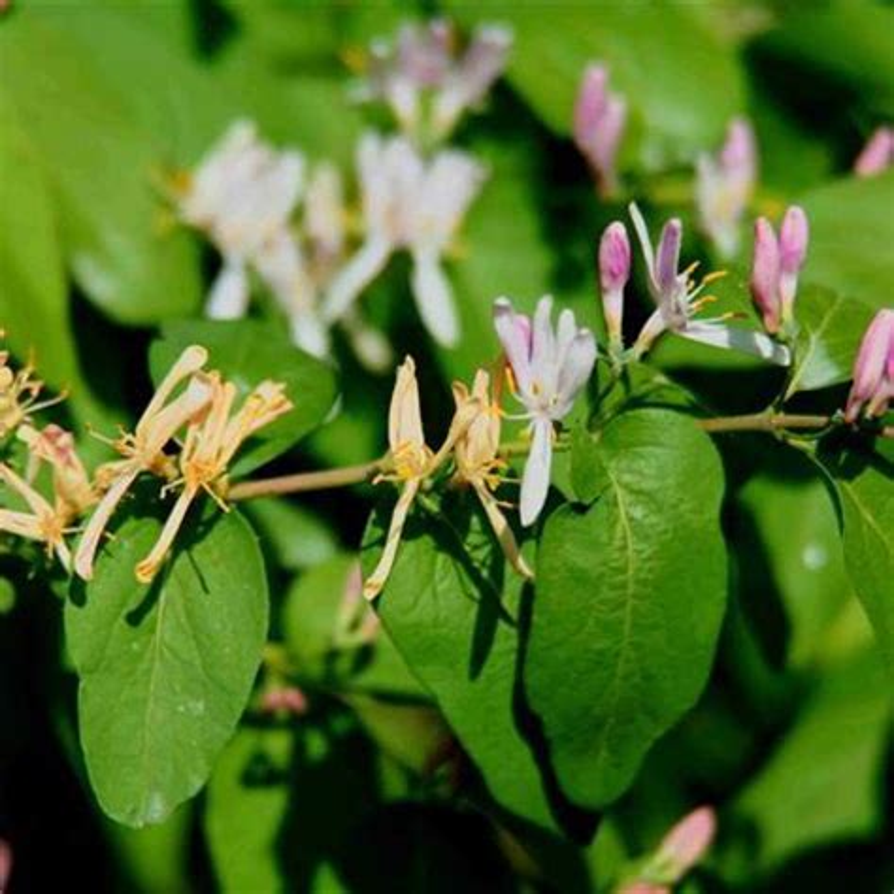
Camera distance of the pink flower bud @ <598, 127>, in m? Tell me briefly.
Relative to the camera, the pink flower bud @ <598, 127> sits at a depth of 0.322 metres.
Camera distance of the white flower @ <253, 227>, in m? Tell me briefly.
Relative to the camera, the white flower @ <253, 227> sits at a depth of 0.325 metres.
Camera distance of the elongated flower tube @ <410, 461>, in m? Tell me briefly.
Relative to the camera, the elongated flower tube @ <410, 461> sits at a depth of 0.243 metres.
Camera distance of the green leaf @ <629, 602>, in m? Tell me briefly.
Relative to the camera, the green leaf @ <629, 602> sits at a depth of 0.242 metres.
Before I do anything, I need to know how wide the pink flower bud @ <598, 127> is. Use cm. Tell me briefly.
The width of the pink flower bud @ <598, 127> is 0.6 centimetres.
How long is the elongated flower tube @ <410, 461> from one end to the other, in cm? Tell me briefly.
Along its longest axis, the elongated flower tube @ <410, 461> measures 2.1 centimetres.
